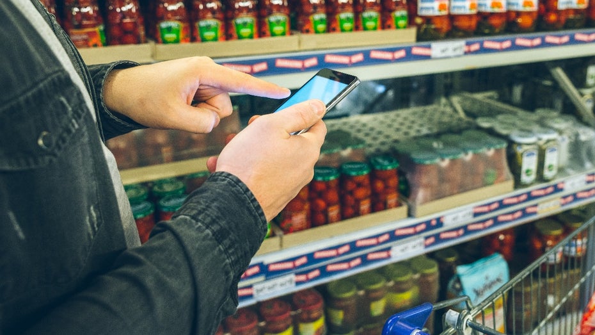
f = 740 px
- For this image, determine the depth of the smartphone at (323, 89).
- About 77.5 centimeters.
